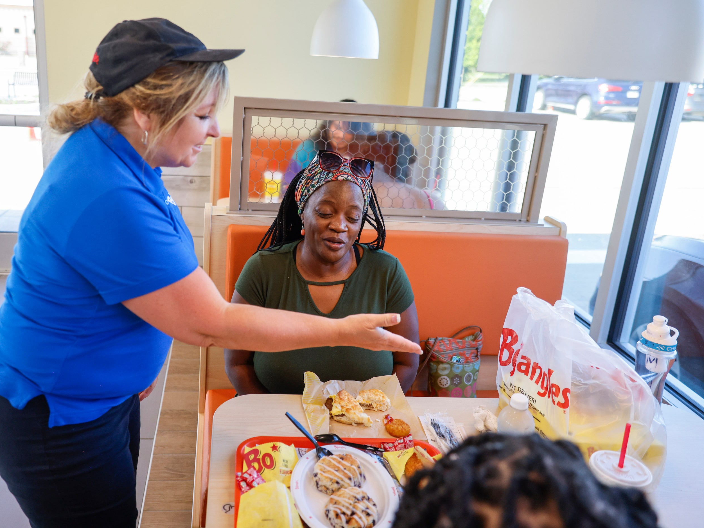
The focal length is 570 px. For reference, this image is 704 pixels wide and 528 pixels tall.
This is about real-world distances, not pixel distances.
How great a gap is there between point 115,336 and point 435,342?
1.11 meters

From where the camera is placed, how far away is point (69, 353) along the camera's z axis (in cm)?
101

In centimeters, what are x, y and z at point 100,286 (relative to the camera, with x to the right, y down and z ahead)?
(-42, 4, 93)

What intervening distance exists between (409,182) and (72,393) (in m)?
1.41

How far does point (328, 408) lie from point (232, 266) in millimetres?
693

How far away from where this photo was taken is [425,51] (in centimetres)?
406

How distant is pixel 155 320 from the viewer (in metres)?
0.95

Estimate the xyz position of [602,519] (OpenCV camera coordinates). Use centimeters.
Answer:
(15, 16, 35)

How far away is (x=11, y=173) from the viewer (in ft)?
13.6

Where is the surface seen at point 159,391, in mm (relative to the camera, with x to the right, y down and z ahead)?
(-932, 618, 2711)

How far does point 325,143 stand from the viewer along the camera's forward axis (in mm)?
1980

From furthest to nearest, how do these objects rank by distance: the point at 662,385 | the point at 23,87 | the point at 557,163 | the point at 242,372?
the point at 23,87
the point at 557,163
the point at 242,372
the point at 662,385

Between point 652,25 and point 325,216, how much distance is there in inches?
35.7

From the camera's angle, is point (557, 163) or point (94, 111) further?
point (557, 163)

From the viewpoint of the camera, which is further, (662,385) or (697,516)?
(662,385)

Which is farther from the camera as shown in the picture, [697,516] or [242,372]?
[242,372]

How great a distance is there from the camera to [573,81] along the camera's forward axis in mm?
2800

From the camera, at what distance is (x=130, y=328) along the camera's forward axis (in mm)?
1054

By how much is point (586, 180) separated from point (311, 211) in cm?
173

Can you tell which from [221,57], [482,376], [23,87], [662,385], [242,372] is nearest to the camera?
[221,57]

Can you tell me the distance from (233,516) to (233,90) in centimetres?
389

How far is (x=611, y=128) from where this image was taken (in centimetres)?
250

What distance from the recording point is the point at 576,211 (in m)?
2.85
